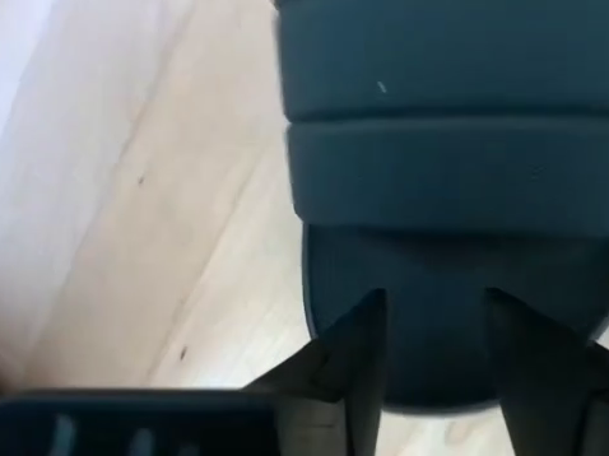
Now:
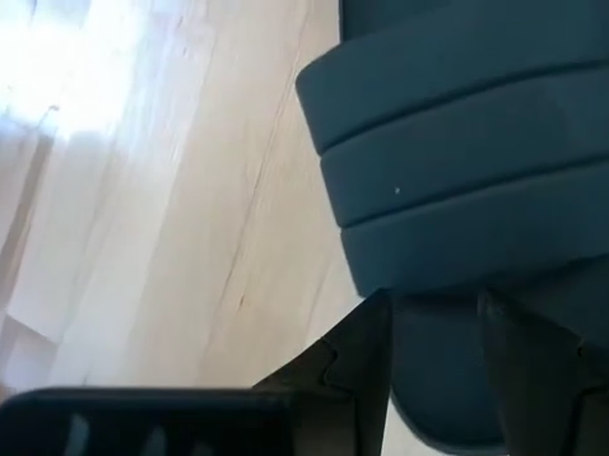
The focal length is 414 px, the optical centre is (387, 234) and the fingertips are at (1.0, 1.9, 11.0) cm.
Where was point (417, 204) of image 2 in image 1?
[404, 112]
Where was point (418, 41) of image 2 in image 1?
out of view
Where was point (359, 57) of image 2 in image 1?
out of view
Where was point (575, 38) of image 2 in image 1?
out of view
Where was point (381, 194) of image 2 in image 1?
[357, 90]
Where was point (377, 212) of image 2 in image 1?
[346, 113]
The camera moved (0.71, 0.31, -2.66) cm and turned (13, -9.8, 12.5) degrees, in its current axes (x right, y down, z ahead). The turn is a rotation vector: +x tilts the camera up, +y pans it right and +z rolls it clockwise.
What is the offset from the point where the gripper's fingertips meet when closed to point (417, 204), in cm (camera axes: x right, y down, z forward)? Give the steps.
In image 1: (404, 112)
Lens distortion: small
With the camera's turn undone = (404, 112) rotated by (-13, 9.8, -12.5) degrees = (457, 199)
Shift in x = 457 − 417 = 40 px
Pixels from centre = 457 − 387 = 70 px
Depth = (focal length × move right − pixels from centre × move ahead) / shift = (414 × 0.71 − 70 × (-2.66)) / 40 = (293.94 − (-186.2)) / 40 = 480.14 / 40 = 12.0 cm
Right of the camera = (x − centre x) × depth / focal length = (417 − 387) × 12.0 / 414 = 0.9 cm
Down from the camera = (y − centre y) × depth / focal length = (204 − 234) × 12.0 / 414 = -0.9 cm
From the fingertips = (right, down, depth) − fingertips = (0.9, -0.9, 12.0) − (1.0, 1.9, 11.0) = (-0.1, -2.8, 1.0) cm
Between the fingers? no
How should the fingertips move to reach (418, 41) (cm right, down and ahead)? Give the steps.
In image 1: out of view, so can't triangulate
Estimated depth ≈ 10.7 cm
Right of the camera = (x − centre x) × depth / focal length = (418 − 387) × 10.7 / 414 = 0.8 cm
Down from the camera = (y − centre y) × depth / focal length = (41 − 234) × 10.7 / 414 = -5.0 cm
From the fingertips = (right, down, depth) − fingertips = (0.8, -5.0, 10.7) − (1.0, 1.9, 11.0) = (-0.2, -6.9, -0.3) cm
Between the fingers? no
